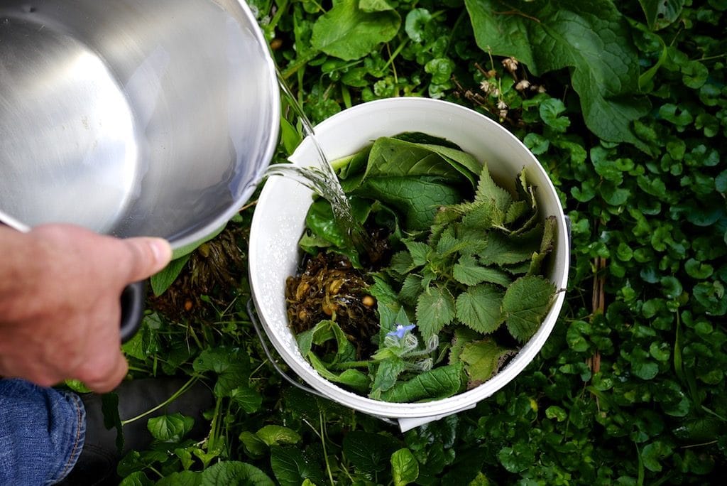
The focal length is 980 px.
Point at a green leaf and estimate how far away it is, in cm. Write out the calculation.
Position in the image: (427, 386)
Opposite edges: (381, 398), (461, 375)
Size in pixels = sqrt((461 - 381)^2 + (398 - 375)^2) = 83 px
True size: about 7.5 cm
Distance = focal length * true size / size in pixels = 980 * 7.5 / 83 = 88.6 cm
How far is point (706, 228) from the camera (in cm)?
102.7
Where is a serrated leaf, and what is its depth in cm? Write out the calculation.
Position in the image: (527, 305)
Opposite edges: (514, 337), (539, 276)
Size in pixels = sqrt((539 - 514)^2 + (337 - 276)^2) = 66 px
True size: about 5.8 cm
Distance = focal length * true size / size in pixels = 980 * 5.8 / 66 = 86.1 cm
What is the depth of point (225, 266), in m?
1.04
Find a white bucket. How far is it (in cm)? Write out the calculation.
Position in the image: (296, 202)
Opposite edges: (281, 357), (496, 123)
Size in pixels = sqrt((496 - 281)^2 + (357 - 123)^2) = 318 px
True size: about 29.6 cm
Distance = focal length * true size / size in pixels = 980 * 29.6 / 318 = 91.2 cm
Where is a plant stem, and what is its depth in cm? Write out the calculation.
Position in the image: (165, 401)
Opposite edges: (122, 425), (199, 377)
Size in pixels = sqrt((199 - 122)^2 + (425 - 377)^2) = 91 px
True size: about 9.6 cm
Distance = focal length * true size / size in pixels = 980 * 9.6 / 91 = 103.4 cm
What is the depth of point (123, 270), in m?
0.65
